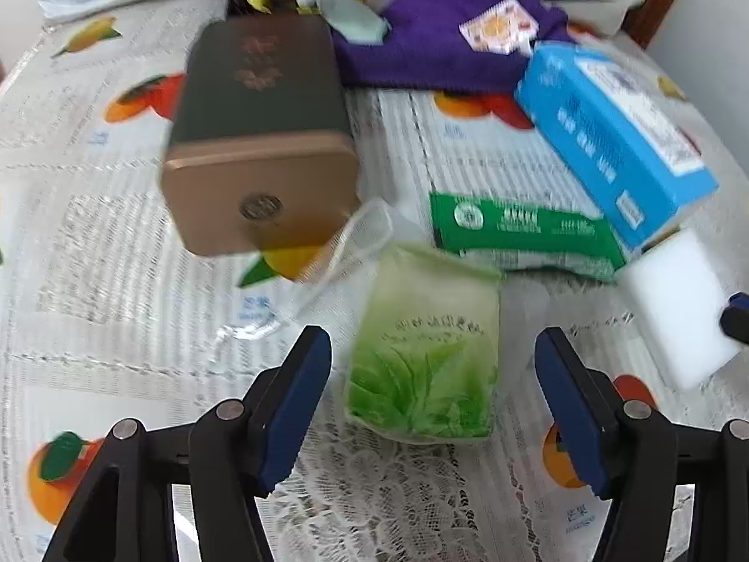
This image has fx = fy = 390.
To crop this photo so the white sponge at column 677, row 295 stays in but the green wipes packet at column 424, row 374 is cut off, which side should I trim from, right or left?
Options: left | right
left
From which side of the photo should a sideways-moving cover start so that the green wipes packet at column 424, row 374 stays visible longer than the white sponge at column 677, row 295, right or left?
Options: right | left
right
